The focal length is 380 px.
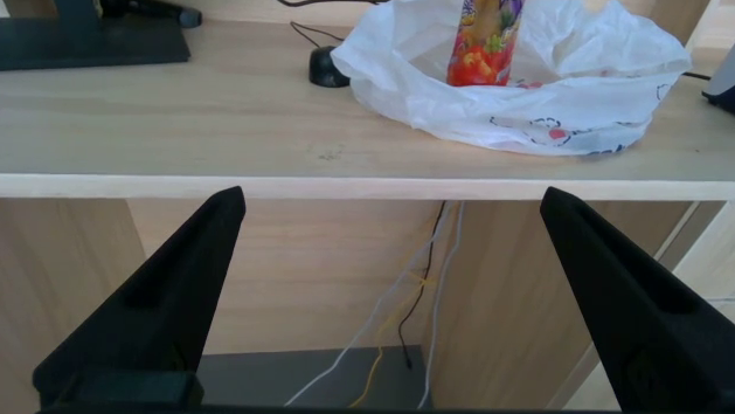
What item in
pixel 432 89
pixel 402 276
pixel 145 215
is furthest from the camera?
pixel 402 276

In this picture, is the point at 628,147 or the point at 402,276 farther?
the point at 402,276

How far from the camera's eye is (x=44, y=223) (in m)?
0.559

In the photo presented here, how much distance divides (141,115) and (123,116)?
15 millimetres

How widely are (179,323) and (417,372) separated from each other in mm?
1143

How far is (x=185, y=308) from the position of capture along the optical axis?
0.283 feet

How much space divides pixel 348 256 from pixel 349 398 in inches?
16.73

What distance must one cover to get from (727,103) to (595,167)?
10.24 inches

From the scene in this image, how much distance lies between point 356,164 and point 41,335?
1.895 ft

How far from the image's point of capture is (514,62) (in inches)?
16.43

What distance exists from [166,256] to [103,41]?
0.490 meters

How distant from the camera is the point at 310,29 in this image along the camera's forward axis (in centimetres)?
59.9

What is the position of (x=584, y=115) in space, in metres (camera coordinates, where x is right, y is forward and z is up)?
(0.177, 0.311, 0.075)

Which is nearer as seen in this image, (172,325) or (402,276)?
(172,325)

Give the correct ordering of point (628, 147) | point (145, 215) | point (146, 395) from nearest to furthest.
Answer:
1. point (146, 395)
2. point (628, 147)
3. point (145, 215)

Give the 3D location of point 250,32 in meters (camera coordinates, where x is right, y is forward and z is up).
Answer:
(-0.171, 0.561, 0.255)

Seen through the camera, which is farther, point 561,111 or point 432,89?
point 561,111

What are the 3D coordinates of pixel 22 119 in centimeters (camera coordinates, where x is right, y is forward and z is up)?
(-29.5, 32.5, 7.5)

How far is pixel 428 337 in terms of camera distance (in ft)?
3.543

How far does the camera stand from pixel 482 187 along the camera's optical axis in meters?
0.296

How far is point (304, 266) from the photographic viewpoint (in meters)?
0.958

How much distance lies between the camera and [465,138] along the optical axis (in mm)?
321

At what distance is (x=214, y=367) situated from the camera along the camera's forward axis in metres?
1.096
